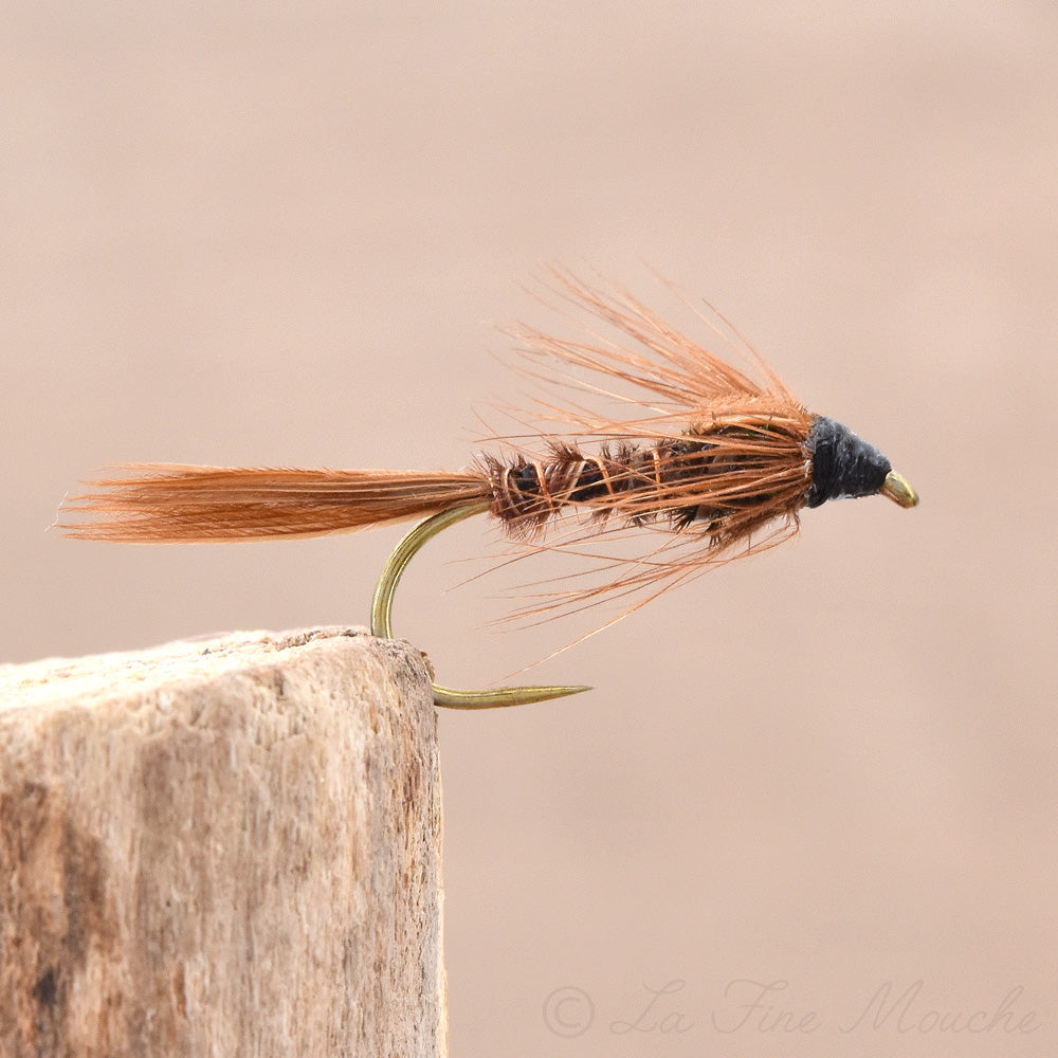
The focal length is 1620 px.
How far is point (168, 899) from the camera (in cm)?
3.0
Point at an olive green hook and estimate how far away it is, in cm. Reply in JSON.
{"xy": [386, 627], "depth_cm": 3.7}
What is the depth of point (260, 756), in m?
0.03
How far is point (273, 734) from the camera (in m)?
0.03
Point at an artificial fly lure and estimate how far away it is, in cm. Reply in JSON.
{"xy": [599, 471], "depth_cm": 3.8}
